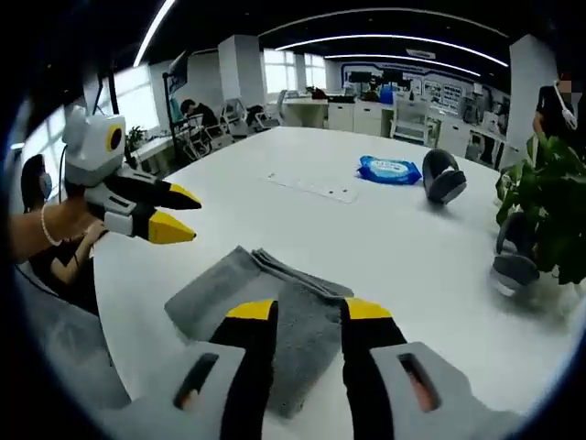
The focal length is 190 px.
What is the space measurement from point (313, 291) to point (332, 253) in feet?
0.364

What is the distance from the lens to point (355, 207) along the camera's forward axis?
40.7cm

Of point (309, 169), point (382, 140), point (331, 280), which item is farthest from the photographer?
point (382, 140)

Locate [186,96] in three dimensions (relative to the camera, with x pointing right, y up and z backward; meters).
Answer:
(-2.844, 2.863, -3.429)

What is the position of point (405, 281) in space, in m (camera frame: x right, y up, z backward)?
(0.153, -0.101, -0.249)

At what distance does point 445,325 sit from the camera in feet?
0.580

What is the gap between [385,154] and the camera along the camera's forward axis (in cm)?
65.6

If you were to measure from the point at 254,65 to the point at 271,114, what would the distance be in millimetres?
2207

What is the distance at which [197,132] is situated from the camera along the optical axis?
2.031 metres

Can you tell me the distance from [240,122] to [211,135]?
1.005 m

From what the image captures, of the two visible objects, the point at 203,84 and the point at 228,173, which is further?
the point at 203,84

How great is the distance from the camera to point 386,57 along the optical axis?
410.8cm

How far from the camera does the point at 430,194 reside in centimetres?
37.8

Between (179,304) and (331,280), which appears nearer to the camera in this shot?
(179,304)

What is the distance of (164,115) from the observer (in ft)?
10.816

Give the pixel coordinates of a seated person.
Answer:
(41, 197)

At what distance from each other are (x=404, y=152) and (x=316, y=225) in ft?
1.822

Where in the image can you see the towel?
(261,298)

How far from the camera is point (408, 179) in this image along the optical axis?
0.463m
